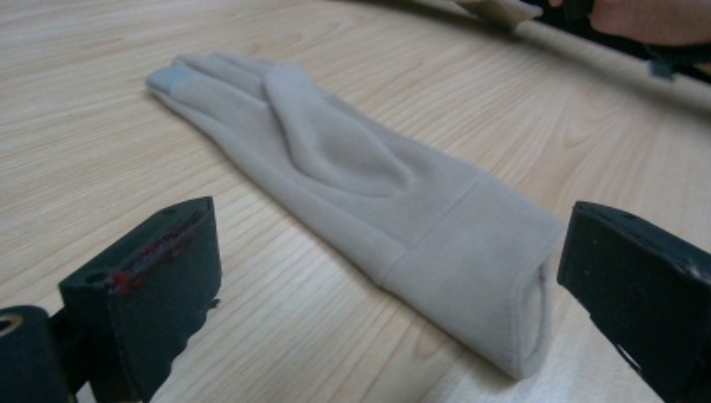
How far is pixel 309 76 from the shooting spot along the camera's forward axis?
25.8 cm

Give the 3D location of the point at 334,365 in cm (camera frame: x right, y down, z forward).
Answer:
(-0.7, 5.4, 12.1)

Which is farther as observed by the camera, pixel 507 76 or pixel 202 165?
pixel 507 76

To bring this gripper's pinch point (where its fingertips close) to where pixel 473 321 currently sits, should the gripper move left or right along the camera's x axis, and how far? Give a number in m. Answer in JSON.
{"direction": "right", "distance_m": 0.036}

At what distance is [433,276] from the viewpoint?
0.152m

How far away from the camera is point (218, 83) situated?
0.221 m

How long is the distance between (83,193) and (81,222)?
0.057ft

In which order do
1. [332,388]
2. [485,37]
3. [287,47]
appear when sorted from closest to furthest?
[332,388] → [287,47] → [485,37]

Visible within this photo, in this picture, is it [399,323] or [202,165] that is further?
[202,165]

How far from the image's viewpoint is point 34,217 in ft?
0.475

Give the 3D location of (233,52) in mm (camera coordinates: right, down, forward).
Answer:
(-90, -110, 267)

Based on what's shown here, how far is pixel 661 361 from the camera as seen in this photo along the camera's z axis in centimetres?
6.5

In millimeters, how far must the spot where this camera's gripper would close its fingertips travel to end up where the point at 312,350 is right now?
50

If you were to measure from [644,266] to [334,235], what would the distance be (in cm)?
11.3

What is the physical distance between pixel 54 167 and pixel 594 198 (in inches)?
10.89

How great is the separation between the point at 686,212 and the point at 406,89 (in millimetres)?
185

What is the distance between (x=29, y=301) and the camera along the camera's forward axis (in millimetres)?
122

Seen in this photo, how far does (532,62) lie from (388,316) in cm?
30.3

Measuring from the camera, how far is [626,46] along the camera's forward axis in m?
0.393

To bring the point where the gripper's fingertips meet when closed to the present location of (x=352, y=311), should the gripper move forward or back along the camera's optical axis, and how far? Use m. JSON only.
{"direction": "forward", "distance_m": 0.023}

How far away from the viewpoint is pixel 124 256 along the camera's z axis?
0.062 m

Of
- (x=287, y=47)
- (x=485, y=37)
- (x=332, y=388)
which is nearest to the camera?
(x=332, y=388)

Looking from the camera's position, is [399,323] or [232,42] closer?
[399,323]

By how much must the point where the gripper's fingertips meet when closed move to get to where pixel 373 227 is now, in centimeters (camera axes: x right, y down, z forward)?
(-0.2, 0.4, 5.3)

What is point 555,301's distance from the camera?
152mm

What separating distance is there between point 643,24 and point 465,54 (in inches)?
5.51

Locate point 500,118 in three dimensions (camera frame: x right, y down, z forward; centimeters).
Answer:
(10.1, -5.8, 25.4)
